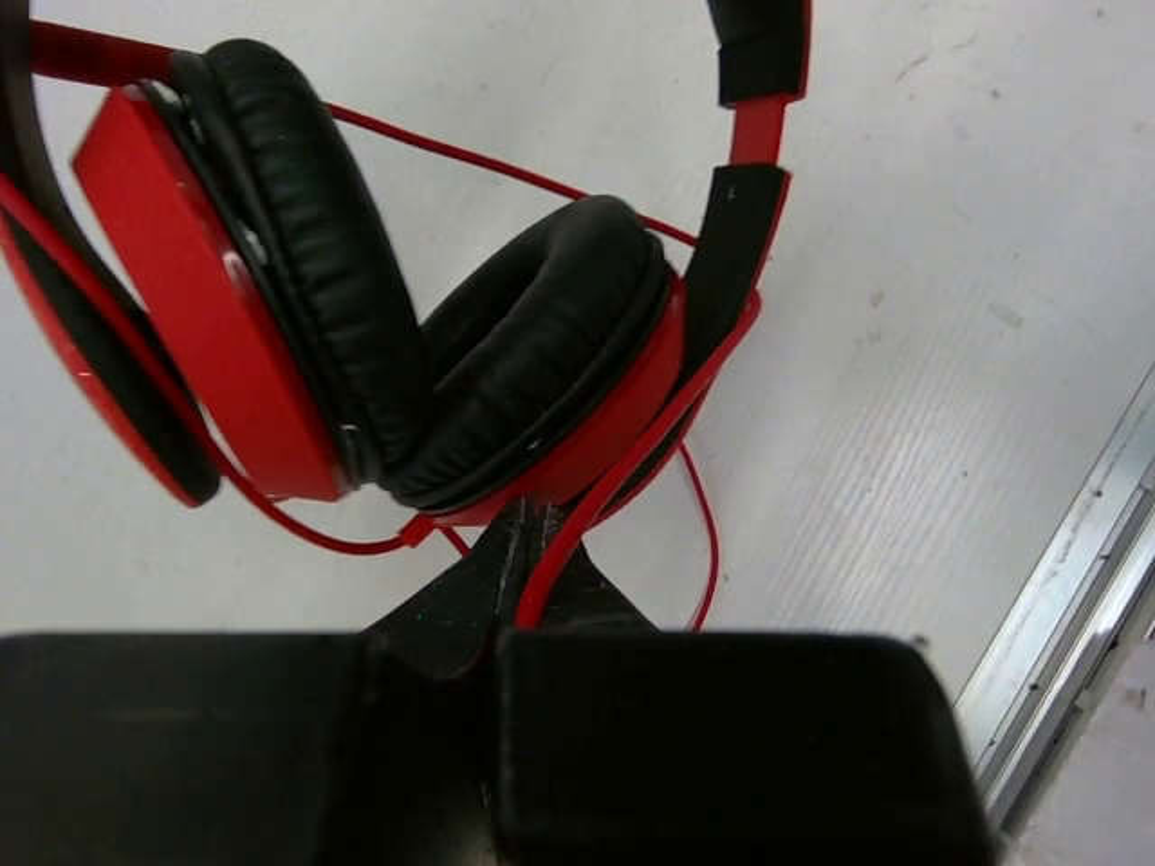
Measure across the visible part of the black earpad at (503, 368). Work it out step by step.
True span ≈ 7.3 cm
Endpoints: (384, 480), (646, 235)
Span in pixels = √((646 − 384)² + (480 − 235)²) = 359 px
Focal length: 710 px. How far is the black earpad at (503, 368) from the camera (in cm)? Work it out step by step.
Distance from the camera = focal length × true span ÷ span in pixels = 710 × 7.3 ÷ 359 = 14.4 cm
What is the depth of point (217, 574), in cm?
34.5
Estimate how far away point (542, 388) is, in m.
0.136
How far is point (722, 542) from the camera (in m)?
0.306
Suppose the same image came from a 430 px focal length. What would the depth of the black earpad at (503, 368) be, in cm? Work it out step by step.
Distance from the camera = focal length × true span ÷ span in pixels = 430 × 7.3 ÷ 359 = 8.7 cm
